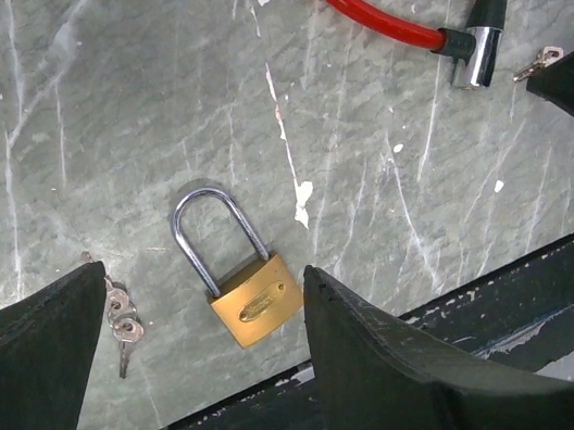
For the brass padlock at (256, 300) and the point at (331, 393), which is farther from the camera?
The brass padlock at (256, 300)
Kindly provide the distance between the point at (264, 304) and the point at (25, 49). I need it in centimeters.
Approximately 21.2 centimeters
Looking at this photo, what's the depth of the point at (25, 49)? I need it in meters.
Approximately 0.237 meters
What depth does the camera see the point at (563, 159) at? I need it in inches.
Approximately 16.9 inches
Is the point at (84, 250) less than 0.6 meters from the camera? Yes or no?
Yes
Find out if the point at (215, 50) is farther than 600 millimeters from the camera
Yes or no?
No
